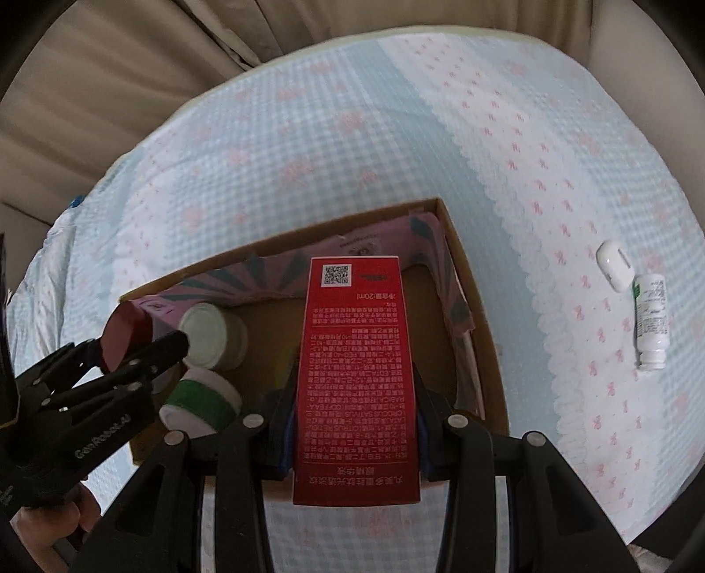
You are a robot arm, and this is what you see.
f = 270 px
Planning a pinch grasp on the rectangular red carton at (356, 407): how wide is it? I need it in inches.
1.6 inches.
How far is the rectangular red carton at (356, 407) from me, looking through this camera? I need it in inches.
3.4 inches.
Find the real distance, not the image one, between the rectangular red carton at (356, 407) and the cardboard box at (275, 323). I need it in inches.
7.0 inches.
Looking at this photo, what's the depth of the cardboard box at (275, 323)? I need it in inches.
9.7 inches.
